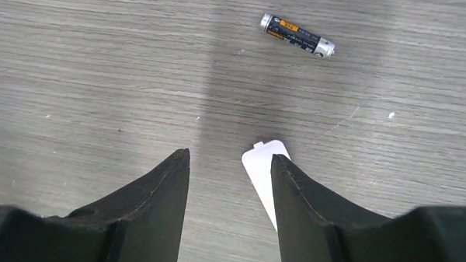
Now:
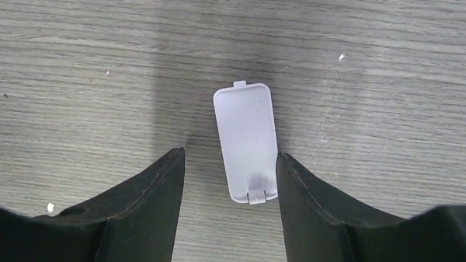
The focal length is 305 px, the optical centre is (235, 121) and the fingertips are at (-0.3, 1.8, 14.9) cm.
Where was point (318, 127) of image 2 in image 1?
[369, 171]
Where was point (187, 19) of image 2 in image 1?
[265, 80]
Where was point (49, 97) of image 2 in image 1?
[151, 133]
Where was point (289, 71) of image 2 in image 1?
[346, 124]
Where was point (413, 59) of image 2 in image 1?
[456, 119]
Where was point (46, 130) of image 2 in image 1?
[146, 158]
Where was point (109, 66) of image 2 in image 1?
[200, 112]
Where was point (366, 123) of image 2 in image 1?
[411, 170]
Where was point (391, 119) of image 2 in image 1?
[435, 168]
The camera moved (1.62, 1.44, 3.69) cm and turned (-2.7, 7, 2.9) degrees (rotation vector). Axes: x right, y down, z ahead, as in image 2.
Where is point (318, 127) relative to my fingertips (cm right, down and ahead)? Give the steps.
Same point in image 1: (369, 171)
Lens distortion: small
With the camera's turn undone = (369, 171) rotated by (2.7, -7, -2.9) degrees = (328, 149)
Disparity in y = 149 − 127 = 22 px
Pixels from centre = 149 − 121 = 28 px
Depth = (focal length × move down − pixels from centre × move ahead) ÷ disparity = (305 × 1.44 − 28 × 3.69) ÷ 22 = (439.2 − 103.32) ÷ 22 = 335.88 ÷ 22 = 15.3 cm
Right of the camera = (x − centre x) × depth ÷ focal length = (318 − 235) × 15.3 ÷ 305 = 4.2 cm
Down from the camera = (y − centre y) × depth ÷ focal length = (127 − 121) × 15.3 ÷ 305 = 0.3 cm
From the fingertips = (right, down, depth) − fingertips = (4.2, 0.3, 15.3) − (-0.3, 1.8, 14.9) = (4.5, -1.5, 0.4) cm
Would closing now pinch that exact spot? maybe
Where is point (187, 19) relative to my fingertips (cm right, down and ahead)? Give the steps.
Same point in image 1: (265, 80)
Lens distortion: small
With the camera's turn undone = (265, 80) rotated by (2.7, -7, -2.9) degrees = (225, 65)
Disparity in y = 65 − 19 = 46 px
Pixels from centre = 65 − 121 = -56 px
Depth = (focal length × move down − pixels from centre × move ahead) ÷ disparity = (305 × 1.44 − (-56) × 3.69) ÷ 46 = (439.2 − (-206.64)) ÷ 46 = 645.84 ÷ 46 = 14.0 cm
Right of the camera = (x − centre x) × depth ÷ focal length = (187 − 235) × 14.0 ÷ 305 = -2.2 cm
Down from the camera = (y − centre y) × depth ÷ focal length = (19 − 121) × 14.0 ÷ 305 = -4.7 cm
From the fingertips = (right, down, depth) − fingertips = (-2.2, -4.7, 14.0) − (-0.3, 1.8, 14.9) = (-1.9, -6.5, -0.9) cm
Would closing now pinch that exact spot? no
